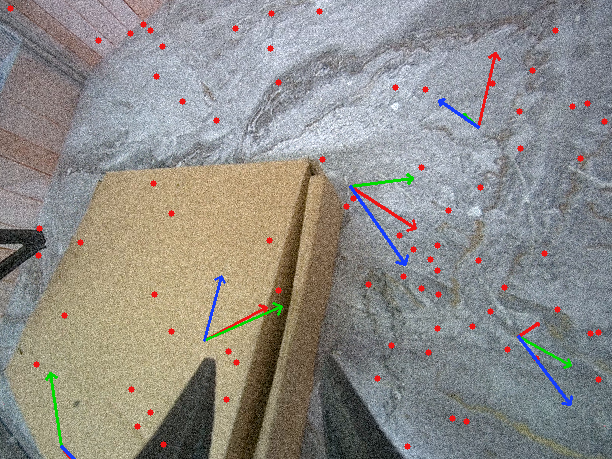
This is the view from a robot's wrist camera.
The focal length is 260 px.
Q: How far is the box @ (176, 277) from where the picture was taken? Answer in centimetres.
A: 16.4 centimeters
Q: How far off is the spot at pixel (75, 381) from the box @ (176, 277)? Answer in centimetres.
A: 11.4 centimeters
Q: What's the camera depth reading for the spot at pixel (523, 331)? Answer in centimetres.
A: 13.6 centimeters
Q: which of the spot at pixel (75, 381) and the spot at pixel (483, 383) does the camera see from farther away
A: the spot at pixel (75, 381)
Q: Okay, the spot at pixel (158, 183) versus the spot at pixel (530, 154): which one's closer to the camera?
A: the spot at pixel (530, 154)
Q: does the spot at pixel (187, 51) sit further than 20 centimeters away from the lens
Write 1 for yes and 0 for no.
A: 1
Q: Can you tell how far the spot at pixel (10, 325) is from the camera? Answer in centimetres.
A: 40.1 centimeters
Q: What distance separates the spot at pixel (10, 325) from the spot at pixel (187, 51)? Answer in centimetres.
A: 56.2 centimeters
